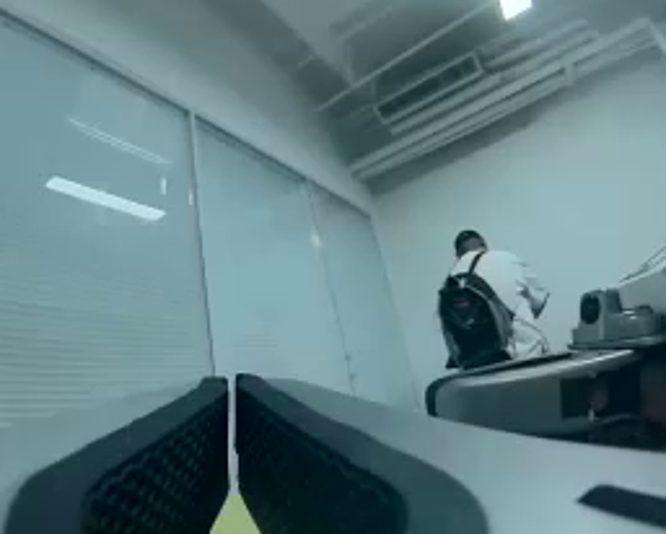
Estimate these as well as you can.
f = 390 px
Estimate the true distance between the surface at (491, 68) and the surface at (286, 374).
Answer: It comes to 2.58 metres.
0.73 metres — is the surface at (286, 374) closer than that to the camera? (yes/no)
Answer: no
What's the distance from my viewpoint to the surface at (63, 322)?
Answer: That's 0.91 metres.
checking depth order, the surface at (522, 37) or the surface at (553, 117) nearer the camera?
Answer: The surface at (522, 37).
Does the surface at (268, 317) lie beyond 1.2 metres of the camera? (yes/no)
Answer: yes
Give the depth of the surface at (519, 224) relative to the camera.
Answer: Looks like 3.05 metres.
